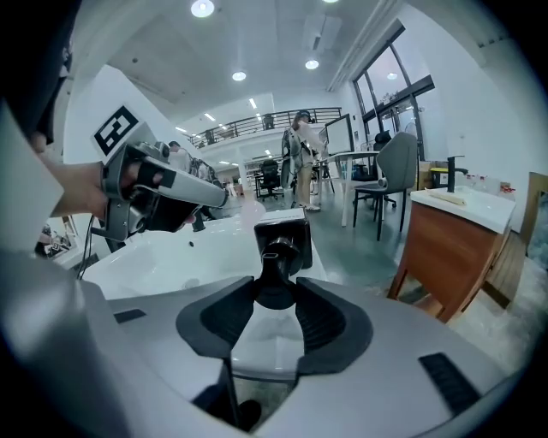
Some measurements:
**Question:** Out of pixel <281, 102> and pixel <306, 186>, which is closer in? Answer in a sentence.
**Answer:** Pixel <306, 186> is closer to the camera.

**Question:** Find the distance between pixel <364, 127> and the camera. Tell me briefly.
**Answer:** Depth: 395 cm.

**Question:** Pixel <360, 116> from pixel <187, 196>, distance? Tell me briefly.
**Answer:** approx 645 cm

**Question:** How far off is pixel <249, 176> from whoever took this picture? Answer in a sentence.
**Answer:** The depth is 604 cm.

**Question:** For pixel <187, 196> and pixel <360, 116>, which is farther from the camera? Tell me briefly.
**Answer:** pixel <360, 116>

